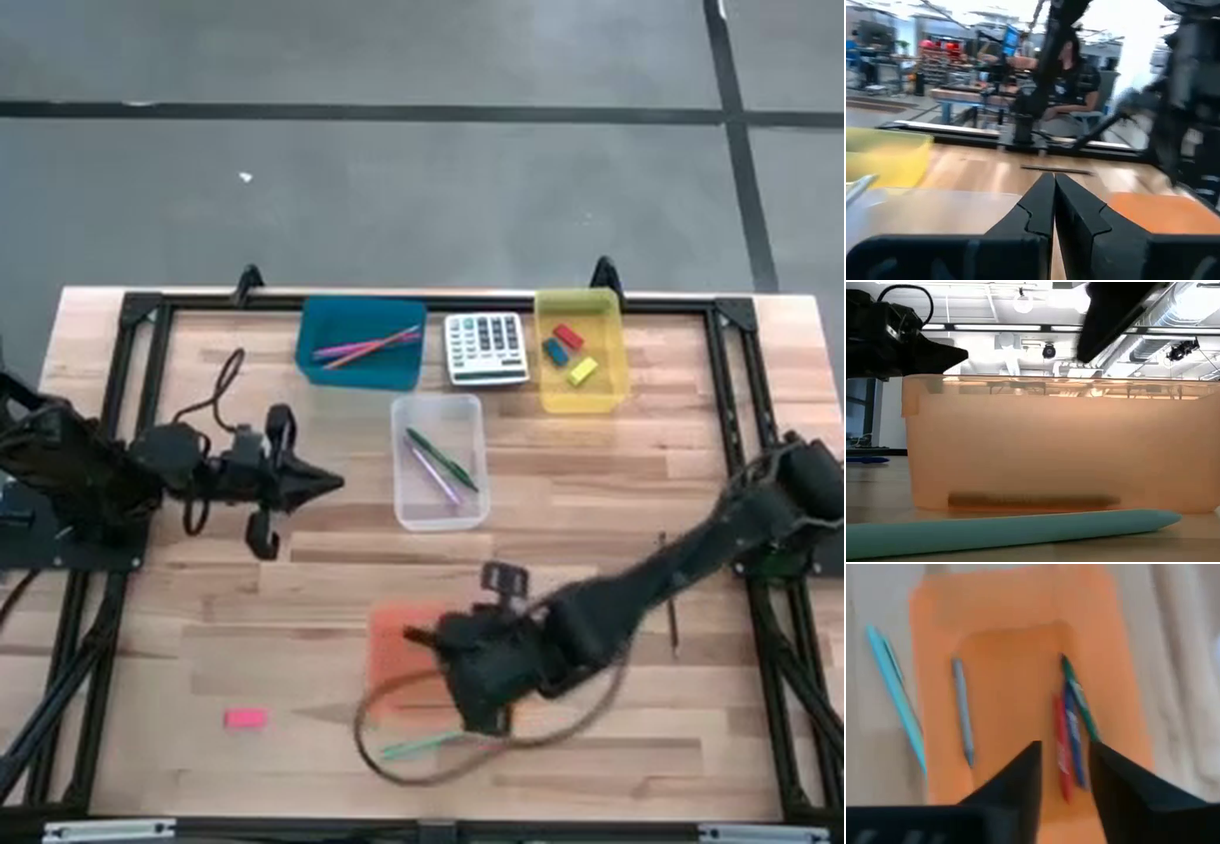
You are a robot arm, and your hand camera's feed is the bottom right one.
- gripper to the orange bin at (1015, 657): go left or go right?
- left
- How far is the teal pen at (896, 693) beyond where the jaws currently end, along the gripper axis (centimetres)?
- 10.0 cm
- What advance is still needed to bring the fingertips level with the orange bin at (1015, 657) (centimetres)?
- 12.2 cm
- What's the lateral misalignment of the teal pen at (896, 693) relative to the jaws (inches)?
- 5.0 in left
